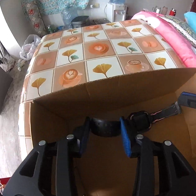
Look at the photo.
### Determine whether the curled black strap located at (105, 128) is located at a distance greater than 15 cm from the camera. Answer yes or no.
no

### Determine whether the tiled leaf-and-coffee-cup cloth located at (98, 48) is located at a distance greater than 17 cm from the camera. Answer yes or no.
yes

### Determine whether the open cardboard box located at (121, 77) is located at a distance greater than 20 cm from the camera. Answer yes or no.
no

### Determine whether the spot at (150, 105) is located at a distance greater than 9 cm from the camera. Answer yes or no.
yes

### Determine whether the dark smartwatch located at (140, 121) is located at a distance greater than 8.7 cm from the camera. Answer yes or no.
yes

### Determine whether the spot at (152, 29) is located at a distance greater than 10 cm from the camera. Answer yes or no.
yes

